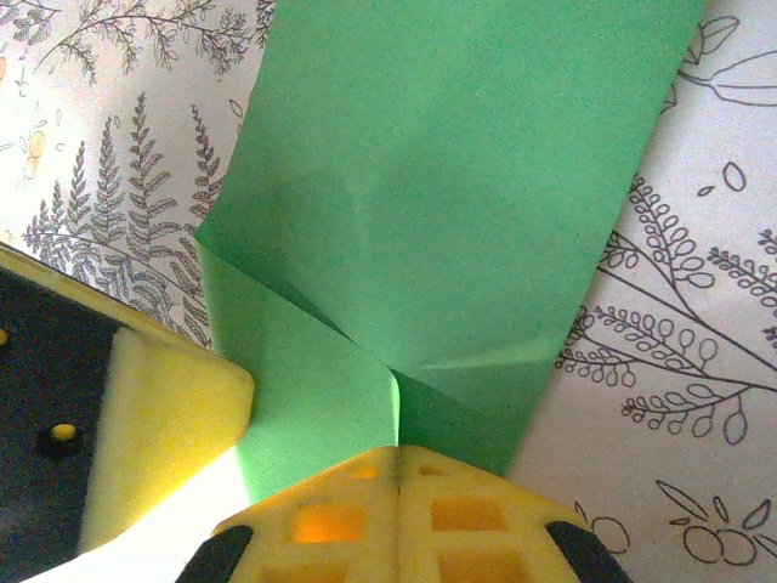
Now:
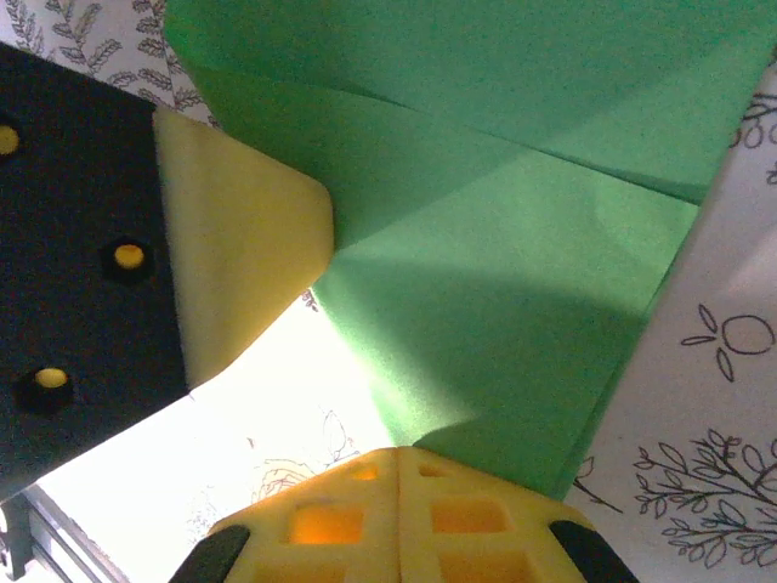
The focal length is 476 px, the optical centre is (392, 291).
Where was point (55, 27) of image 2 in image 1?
[131, 179]
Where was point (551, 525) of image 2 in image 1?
on the gripper
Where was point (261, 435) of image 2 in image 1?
hidden
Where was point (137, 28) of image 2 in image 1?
[193, 196]
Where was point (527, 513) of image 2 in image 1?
on the gripper
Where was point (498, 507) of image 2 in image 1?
on the gripper
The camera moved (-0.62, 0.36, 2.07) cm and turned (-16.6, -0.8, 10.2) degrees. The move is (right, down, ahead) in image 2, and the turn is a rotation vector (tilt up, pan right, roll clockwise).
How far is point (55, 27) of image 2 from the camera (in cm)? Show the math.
Same point in image 1: (131, 179)
Lens distortion: small
With the camera's turn undone = (131, 179) rotated by (16.6, 0.8, -10.2) degrees = (83, 76)
Shift in y = 76 − 27 = 49 px
Pixels from centre = 76 − 291 = -215 px
Depth = (focal length × move down − pixels from centre × move ahead) / shift = (476 × 0.36 − (-215) × 2.07) / 49 = (171.36 − (-445.05)) / 49 = 616.41 / 49 = 12.6 cm
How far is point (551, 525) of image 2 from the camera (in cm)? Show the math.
Same point in image 1: it moves with the camera, so can't triangulate
Depth ≈ 6.2 cm
